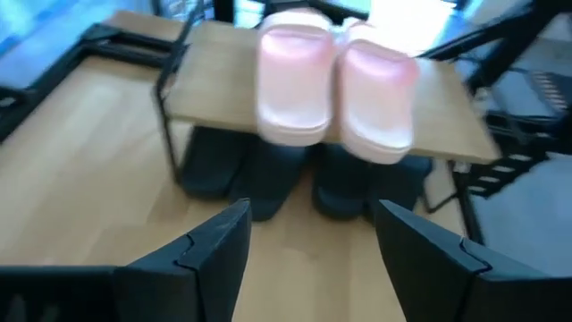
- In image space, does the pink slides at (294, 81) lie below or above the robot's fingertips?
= above
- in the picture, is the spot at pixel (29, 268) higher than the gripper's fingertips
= no
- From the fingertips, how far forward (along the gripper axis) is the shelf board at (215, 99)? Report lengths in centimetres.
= 24.6
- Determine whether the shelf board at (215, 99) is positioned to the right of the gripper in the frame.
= no
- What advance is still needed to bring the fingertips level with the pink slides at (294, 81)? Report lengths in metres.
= 0.250
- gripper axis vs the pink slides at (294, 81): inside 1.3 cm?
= no
